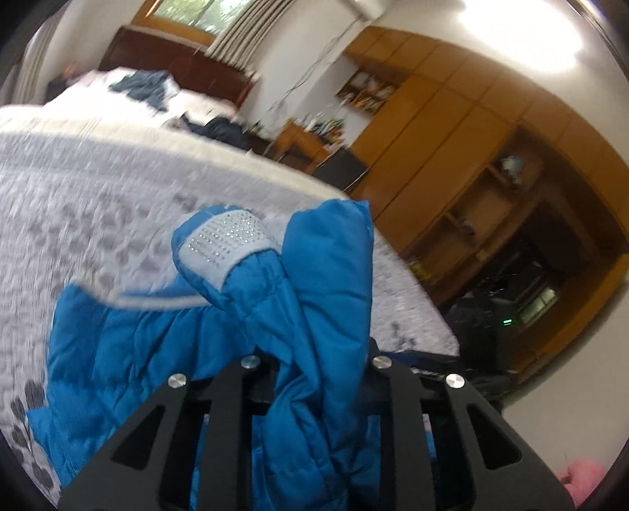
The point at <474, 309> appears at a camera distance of 9.4 in.
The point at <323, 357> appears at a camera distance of 3.4 in.
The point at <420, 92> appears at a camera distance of 63.2 in.
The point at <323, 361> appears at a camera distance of 3.4 in.
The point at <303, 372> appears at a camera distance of 3.3 in.
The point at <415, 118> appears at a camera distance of 65.6 in.
